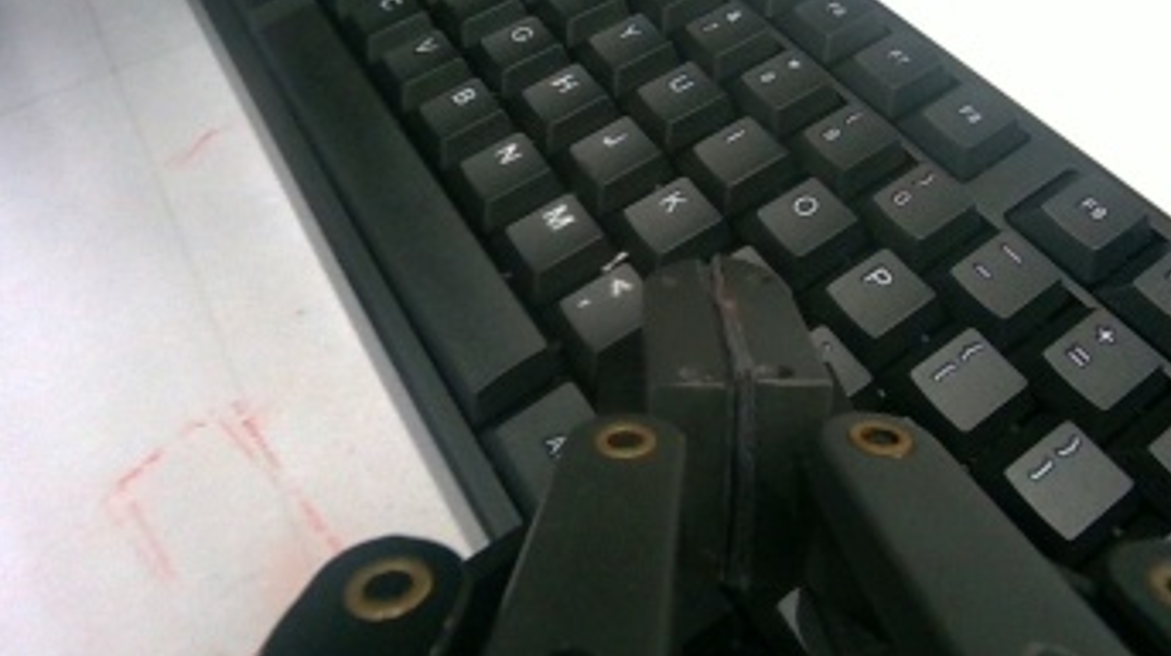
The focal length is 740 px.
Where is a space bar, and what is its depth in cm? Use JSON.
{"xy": [483, 339], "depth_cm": 12.3}
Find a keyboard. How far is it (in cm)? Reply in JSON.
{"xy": [585, 90], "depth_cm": 15.1}
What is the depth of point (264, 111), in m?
0.162
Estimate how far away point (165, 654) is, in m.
0.116
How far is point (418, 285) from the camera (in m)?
0.131
